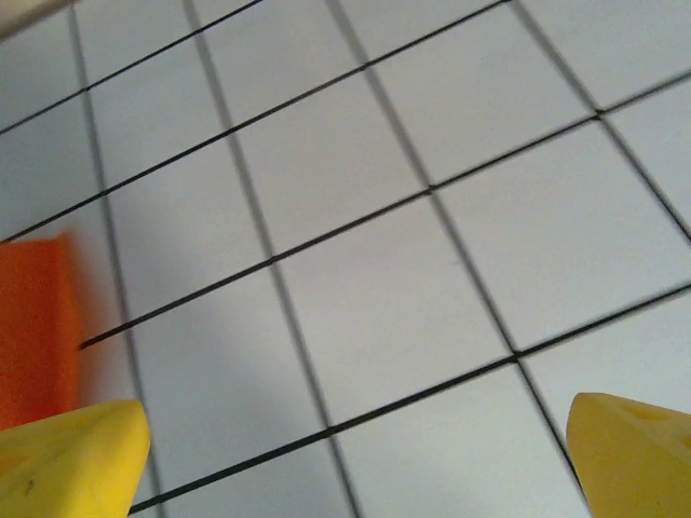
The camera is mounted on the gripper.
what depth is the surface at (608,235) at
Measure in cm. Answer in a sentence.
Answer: I'd say 21.4cm.
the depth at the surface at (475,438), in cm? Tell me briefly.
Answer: Roughly 20.1cm from the viewpoint.
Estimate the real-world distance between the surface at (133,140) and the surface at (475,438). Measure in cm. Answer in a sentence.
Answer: My estimate is 29.2cm.
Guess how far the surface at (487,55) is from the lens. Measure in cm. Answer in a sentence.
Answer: It's roughly 26.0cm from the lens.
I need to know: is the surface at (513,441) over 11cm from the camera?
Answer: yes
